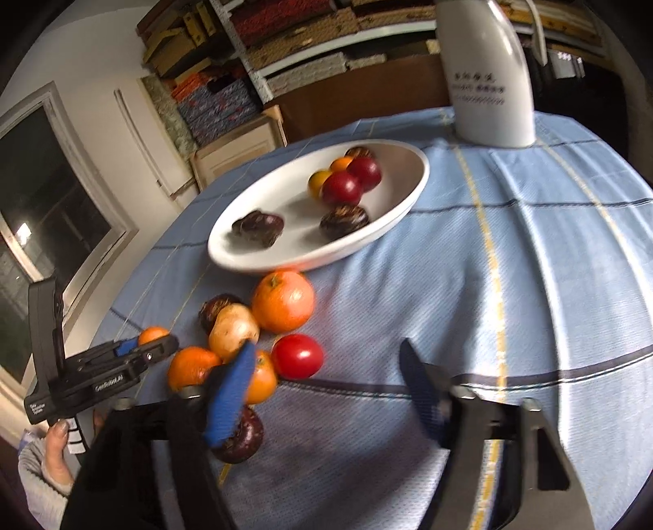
Prompt: Scanning the image column by column from right to left, which do you reach first, the tomato at <261, 387> or the white thermos jug at <479, 105>?
Response: the white thermos jug

Prompt: Tap the red tomato-like fruit at <298, 357> on its right side, camera view. Does the red tomato-like fruit at <298, 357> end up closer or farther, relative to the white thermos jug at <479, 105>?
Response: farther

